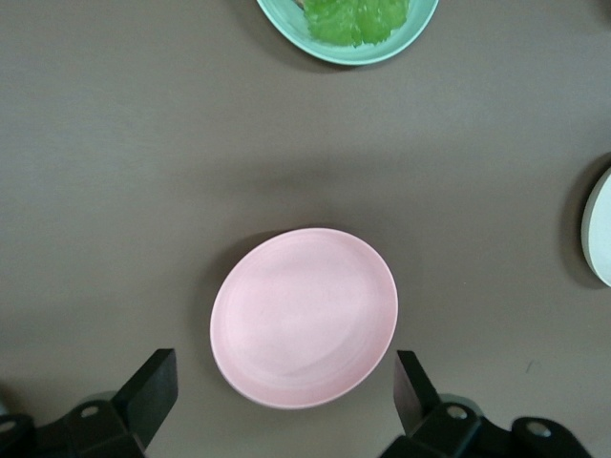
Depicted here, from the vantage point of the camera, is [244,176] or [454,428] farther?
[244,176]

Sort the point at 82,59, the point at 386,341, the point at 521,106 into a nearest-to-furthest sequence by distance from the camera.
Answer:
the point at 82,59 < the point at 386,341 < the point at 521,106

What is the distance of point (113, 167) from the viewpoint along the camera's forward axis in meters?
0.326

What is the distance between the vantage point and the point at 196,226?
0.357 meters

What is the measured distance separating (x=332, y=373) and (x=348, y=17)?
365 millimetres

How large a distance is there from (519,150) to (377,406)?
36.2cm

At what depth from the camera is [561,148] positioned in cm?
46.7

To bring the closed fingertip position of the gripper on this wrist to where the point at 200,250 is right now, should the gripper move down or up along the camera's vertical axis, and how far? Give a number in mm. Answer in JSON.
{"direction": "up", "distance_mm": 45}

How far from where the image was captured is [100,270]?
33.9 cm

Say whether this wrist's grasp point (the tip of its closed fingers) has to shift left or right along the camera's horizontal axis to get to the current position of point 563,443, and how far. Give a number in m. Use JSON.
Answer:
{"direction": "right", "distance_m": 0.074}

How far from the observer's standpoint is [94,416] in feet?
0.344

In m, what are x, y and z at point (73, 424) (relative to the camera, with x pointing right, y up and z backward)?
(-0.065, -0.053, -0.102)

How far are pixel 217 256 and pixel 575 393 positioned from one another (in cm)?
58.3

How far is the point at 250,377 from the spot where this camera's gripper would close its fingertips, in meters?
0.244

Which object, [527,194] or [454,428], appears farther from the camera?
[527,194]

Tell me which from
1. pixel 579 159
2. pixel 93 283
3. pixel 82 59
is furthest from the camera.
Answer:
pixel 579 159

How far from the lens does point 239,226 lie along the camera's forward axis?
1.211 ft

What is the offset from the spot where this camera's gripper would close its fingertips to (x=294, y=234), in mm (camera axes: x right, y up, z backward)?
(-3, 61, -199)

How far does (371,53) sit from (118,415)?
36.3 cm

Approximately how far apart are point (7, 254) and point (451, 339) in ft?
1.590

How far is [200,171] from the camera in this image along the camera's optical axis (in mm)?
348

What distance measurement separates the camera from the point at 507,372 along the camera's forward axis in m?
0.514

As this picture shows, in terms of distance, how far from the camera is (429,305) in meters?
0.454

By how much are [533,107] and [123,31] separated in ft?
1.471

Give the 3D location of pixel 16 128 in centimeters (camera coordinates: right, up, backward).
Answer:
(-23.9, 8.6, -30.1)

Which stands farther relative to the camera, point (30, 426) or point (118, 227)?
point (118, 227)

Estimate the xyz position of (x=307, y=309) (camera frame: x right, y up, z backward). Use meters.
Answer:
(-0.001, -0.083, -0.401)
